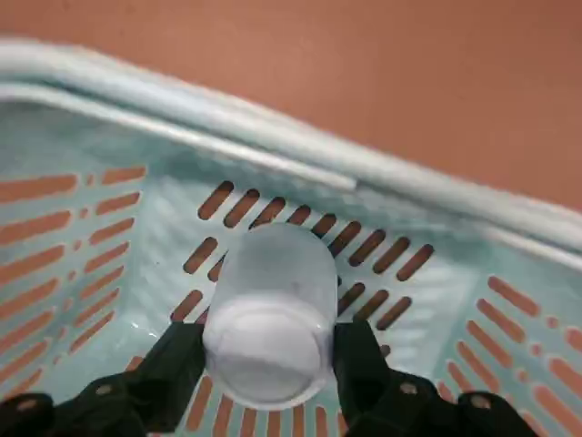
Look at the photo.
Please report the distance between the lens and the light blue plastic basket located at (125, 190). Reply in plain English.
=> 20.4 centimeters.
